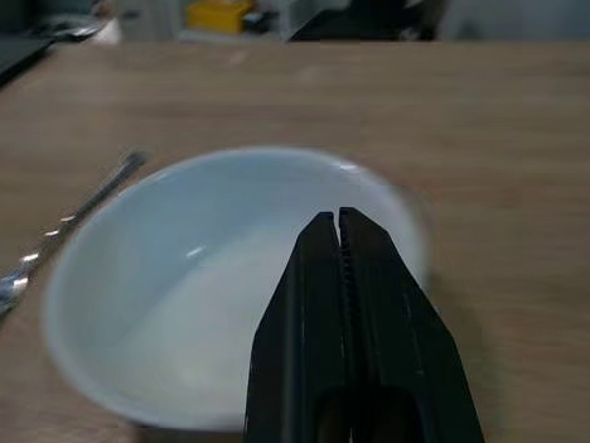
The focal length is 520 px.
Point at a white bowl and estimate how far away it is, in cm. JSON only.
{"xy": [160, 288], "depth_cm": 25.2}
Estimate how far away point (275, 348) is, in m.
0.071
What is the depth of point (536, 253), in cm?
26.4
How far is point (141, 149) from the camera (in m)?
0.394
